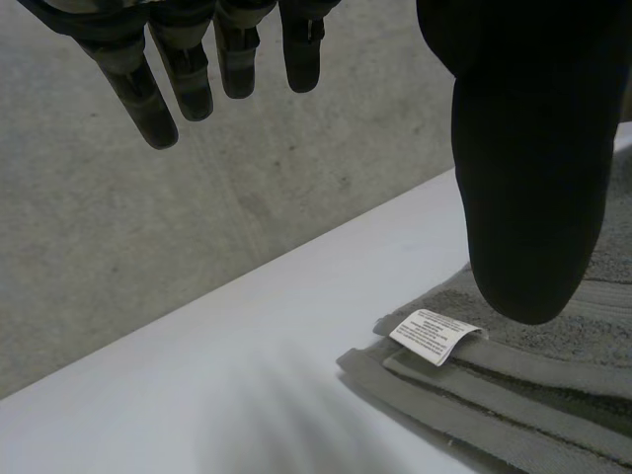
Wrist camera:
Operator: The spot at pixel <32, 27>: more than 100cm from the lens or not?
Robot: nope
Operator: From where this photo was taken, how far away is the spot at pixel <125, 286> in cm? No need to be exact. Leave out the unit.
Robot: 60
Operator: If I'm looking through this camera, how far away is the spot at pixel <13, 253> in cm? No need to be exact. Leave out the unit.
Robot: 53
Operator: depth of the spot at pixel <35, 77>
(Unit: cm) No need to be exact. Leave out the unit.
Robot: 52
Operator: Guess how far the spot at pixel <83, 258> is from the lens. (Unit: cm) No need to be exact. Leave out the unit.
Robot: 57
